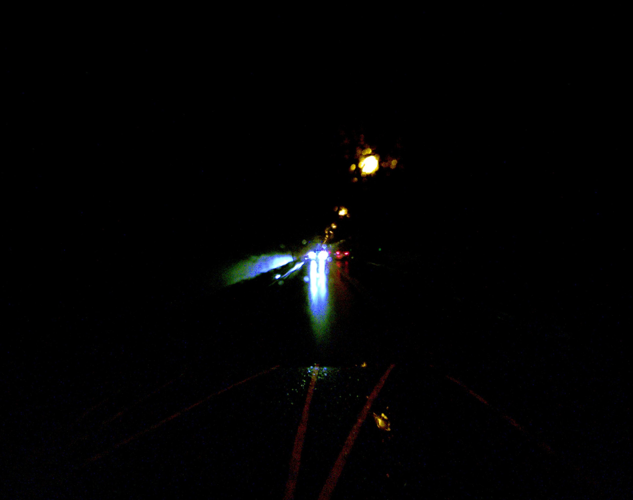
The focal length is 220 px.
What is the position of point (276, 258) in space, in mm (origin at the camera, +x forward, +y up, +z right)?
(17773, -469, -3326)

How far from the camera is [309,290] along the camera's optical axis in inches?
364

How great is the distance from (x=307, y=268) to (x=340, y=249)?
1264 centimetres

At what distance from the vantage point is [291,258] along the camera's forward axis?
27023mm

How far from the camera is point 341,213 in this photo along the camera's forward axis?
19.6 meters

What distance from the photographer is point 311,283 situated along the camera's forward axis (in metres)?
11.1

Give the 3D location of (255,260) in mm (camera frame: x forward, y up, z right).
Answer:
(12365, -461, -3455)

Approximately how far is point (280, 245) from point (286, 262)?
2319 mm

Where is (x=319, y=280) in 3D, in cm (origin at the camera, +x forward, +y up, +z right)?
(1214, -151, 7)

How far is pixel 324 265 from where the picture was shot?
932 inches

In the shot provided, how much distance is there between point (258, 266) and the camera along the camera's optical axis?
42.3ft

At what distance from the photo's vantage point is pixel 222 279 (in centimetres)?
800

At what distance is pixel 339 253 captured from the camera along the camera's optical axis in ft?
105

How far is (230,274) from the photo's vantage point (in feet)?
28.6
